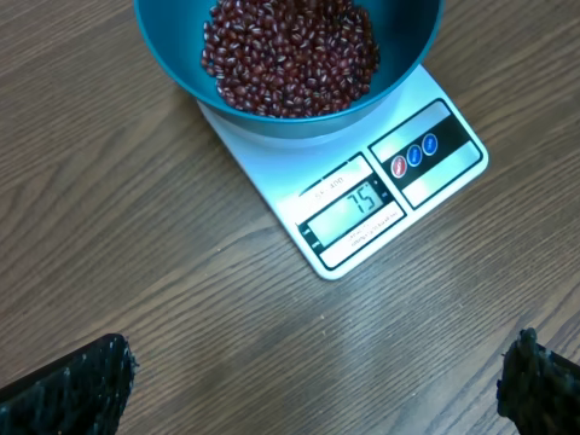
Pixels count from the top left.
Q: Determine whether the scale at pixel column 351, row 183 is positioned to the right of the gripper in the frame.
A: Yes
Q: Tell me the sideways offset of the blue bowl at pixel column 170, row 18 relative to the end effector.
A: 92mm left
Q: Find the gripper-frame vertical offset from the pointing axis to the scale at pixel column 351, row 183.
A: 25mm down
